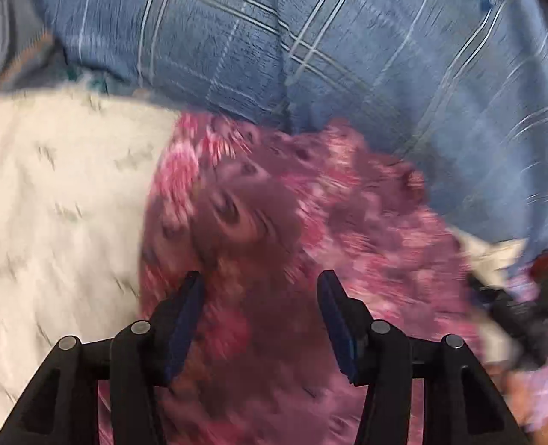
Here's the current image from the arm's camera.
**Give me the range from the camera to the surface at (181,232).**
13.9 centimetres.

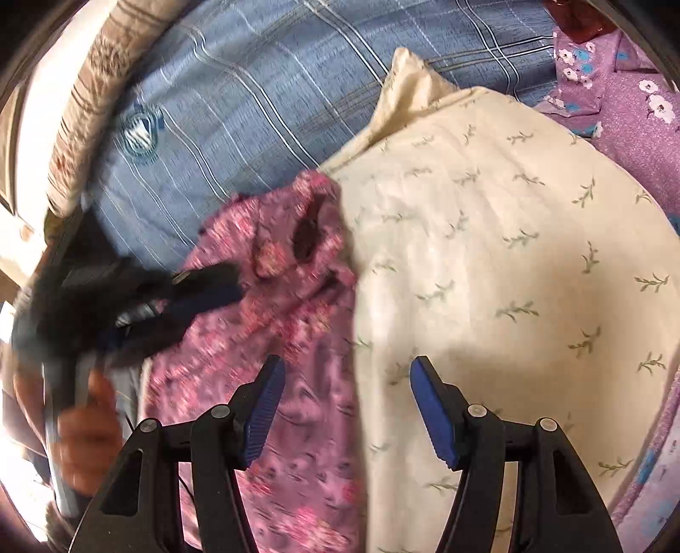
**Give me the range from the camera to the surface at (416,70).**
20.3 centimetres.

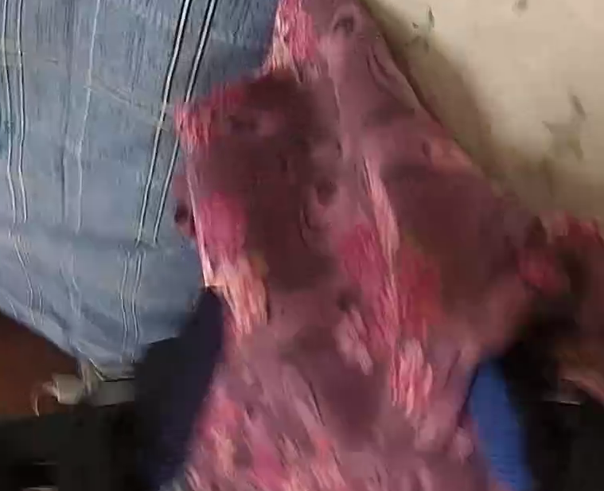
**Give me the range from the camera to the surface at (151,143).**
38.2 centimetres.

